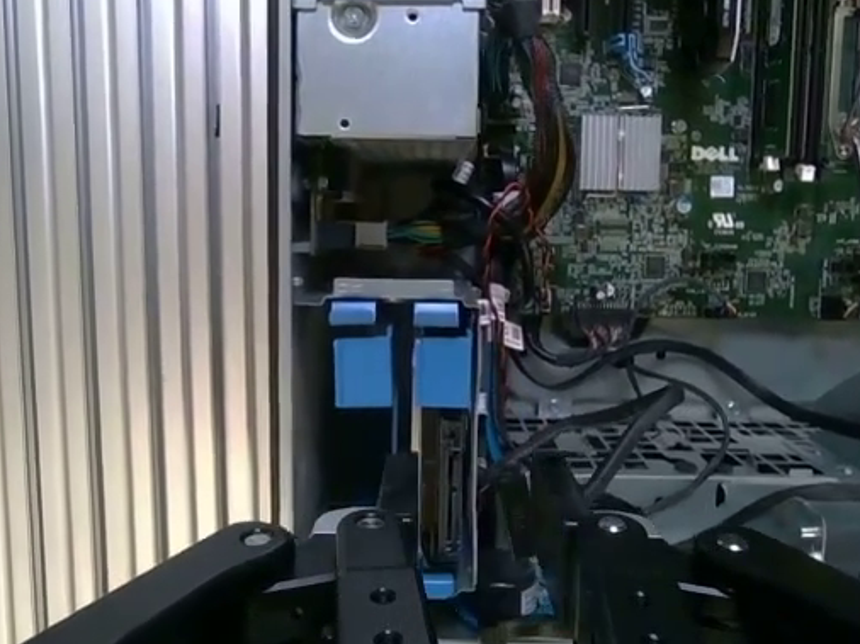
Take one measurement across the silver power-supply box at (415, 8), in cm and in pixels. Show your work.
Physical size ≈ 6.4 cm
Edges: (294, 8), (483, 8)
Size in the image = 483 − 294 = 189 px
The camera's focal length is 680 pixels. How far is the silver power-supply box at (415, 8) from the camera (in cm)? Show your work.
Depth = focal length × physical size ÷ size in the image = 680 × 6.4 ÷ 189 = 23.0 cm
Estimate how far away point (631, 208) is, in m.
0.378
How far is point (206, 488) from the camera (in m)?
0.414
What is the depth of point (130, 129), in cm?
39.8
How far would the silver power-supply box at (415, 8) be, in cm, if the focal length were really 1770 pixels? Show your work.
Depth = focal length × physical size ÷ size in the image = 1770 × 6.4 ÷ 189 = 59.9 cm
